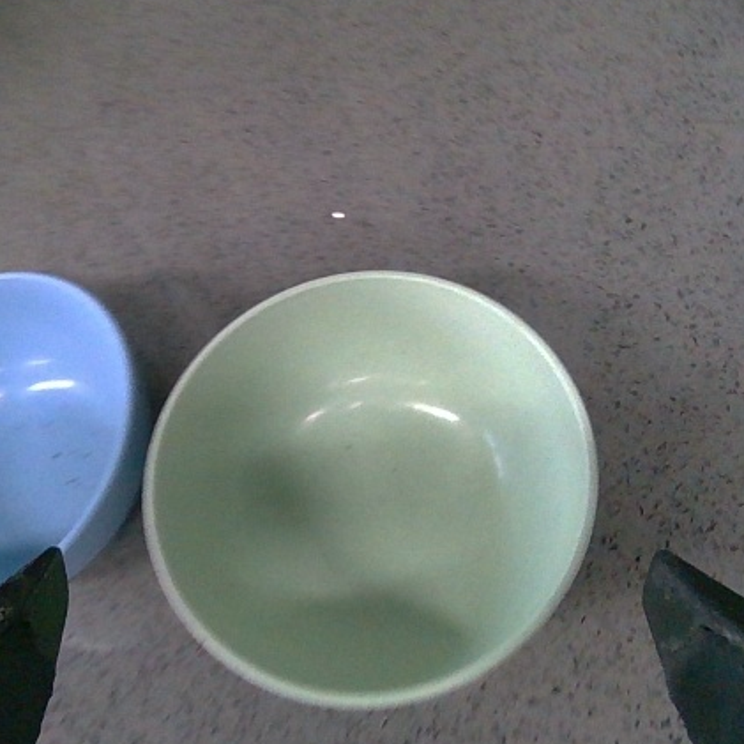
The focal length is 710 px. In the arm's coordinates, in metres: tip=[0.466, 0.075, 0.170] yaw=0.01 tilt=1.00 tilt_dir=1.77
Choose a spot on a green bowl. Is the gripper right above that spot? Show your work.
Green bowl: at (370, 476)
Spot straight below the gripper: (434, 669)
Offset right in the picture ≈ -0.018 m
Offset up in the picture ≈ 0.067 m
Picture right, in the arm's axes = (cos(yaw), sin(yaw)) = (cos(0.01), sin(0.01)) = (1.000, 0.010)
Picture up, in the arm's axes = (-sin(yaw), cos(yaw)) = (-0.010, 1.000)
Move = offset right × picture right + offset up × picture up = -0.018 × (1.000, 0.010) + 0.067 × (-0.010, 1.000) = (-0.019, 0.067) m
Target = tip + move = (0.466, 0.075) + (-0.019, 0.067) = (0.447, 0.142) m
Distance to move = √((-0.019)² + 0.067²) = 0.070 m
Lined up (within 0.02 m)? 0.070 ≥ 0.02, so no
